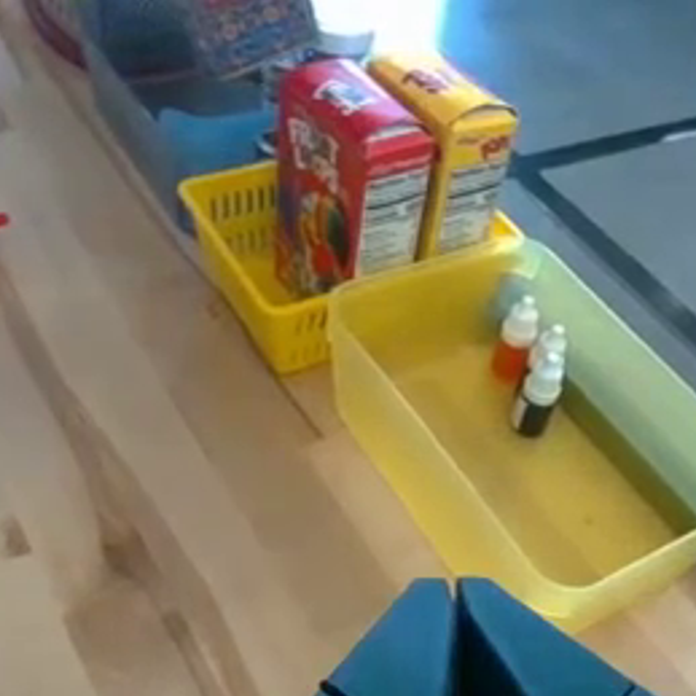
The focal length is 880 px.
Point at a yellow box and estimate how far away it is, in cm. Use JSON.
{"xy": [466, 116], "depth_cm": 39.4}
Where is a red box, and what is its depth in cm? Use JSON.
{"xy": [353, 143], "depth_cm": 38.1}
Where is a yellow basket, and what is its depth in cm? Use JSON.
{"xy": [227, 197], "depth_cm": 46.5}
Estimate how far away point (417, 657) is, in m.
0.08
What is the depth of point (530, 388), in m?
0.43
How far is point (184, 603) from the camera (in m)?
0.36
